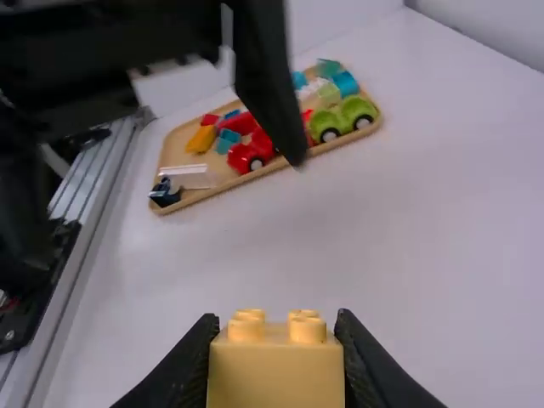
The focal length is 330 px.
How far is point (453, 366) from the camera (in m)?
0.239
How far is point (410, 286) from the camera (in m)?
0.293
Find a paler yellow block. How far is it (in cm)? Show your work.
Pixel: (286, 365)
Endpoints: (209, 358), (342, 358)
Size in the image = 342 - 209 = 133 px
True size: about 3.1 cm
Distance from the camera = focal length * true size / size in the image = 330 * 3.1 / 133 = 7.7 cm
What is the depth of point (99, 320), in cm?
40.8
